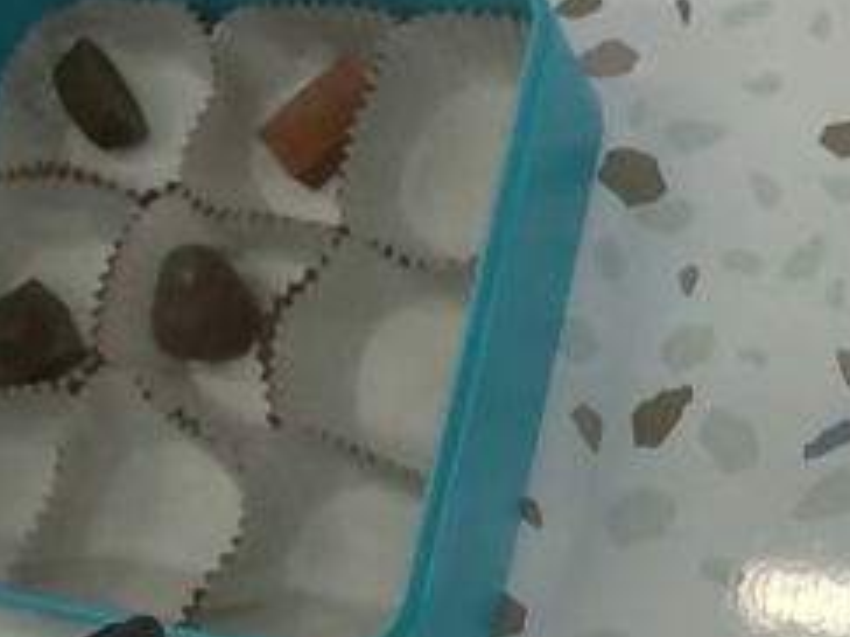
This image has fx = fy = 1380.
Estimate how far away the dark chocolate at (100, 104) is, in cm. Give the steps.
Real span ~ 3.5 cm
Edges: (66, 52), (128, 145)
Span in pixels = sqrt((128 - 66)**2 + (145 - 52)**2) = 112 px
Distance = focal length * real span / span in pixels = 1380 * 3.5 / 112 = 43.1 cm
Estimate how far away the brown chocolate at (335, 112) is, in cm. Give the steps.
Real span ~ 3.3 cm
Edges: (284, 164), (366, 82)
Span in pixels = sqrt((366 - 284)**2 + (164 - 82)**2) = 116 px
Distance = focal length * real span / span in pixels = 1380 * 3.3 / 116 = 39.3 cm
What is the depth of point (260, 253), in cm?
39.4
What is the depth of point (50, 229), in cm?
41.6
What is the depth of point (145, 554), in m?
0.39
